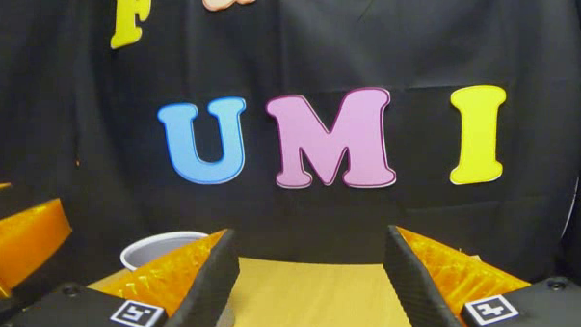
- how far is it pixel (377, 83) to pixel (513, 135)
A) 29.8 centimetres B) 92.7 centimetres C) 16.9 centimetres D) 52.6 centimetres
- A
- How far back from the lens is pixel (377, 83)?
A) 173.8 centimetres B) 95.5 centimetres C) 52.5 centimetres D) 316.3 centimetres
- C
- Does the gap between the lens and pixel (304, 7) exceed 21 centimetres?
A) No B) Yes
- B
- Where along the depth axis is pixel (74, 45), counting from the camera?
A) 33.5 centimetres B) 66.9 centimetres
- B
